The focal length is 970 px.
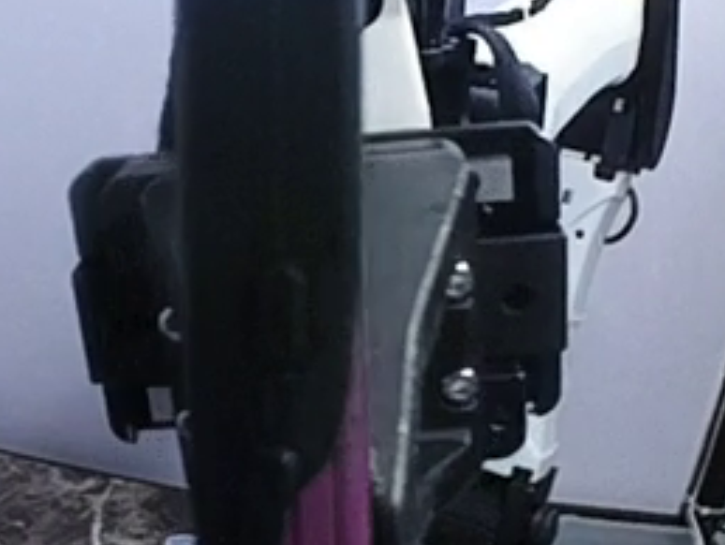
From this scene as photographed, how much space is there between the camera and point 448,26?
0.288 metres

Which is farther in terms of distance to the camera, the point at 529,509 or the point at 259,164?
the point at 529,509

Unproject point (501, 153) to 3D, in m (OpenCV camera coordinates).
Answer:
(0.030, -0.025, 0.202)

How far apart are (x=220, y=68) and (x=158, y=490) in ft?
2.460

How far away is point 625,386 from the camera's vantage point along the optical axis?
2.717 ft

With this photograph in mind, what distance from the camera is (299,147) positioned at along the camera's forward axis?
0.215 ft

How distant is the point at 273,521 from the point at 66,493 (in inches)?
28.30

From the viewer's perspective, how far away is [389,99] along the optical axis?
260 millimetres

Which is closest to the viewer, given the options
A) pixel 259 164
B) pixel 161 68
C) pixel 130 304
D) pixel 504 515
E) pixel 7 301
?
pixel 259 164

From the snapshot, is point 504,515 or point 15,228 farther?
point 15,228

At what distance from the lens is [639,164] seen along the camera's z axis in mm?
542

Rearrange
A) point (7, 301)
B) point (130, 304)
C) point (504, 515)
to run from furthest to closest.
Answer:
point (7, 301)
point (504, 515)
point (130, 304)

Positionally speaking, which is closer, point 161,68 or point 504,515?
point 504,515

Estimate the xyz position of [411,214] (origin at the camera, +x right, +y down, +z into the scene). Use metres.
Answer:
(0.008, -0.010, 0.165)

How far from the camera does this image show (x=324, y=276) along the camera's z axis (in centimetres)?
6.7

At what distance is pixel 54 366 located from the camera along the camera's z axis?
82.8 cm

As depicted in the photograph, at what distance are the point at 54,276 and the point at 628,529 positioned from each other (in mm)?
558

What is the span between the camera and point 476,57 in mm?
313

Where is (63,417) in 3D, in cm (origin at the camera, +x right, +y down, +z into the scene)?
(-27.1, 13.3, 84.3)

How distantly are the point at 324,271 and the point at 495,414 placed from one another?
146 mm

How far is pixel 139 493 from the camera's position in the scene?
76.1cm

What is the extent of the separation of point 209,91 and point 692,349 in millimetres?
813

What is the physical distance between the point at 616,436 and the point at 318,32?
82.8 cm
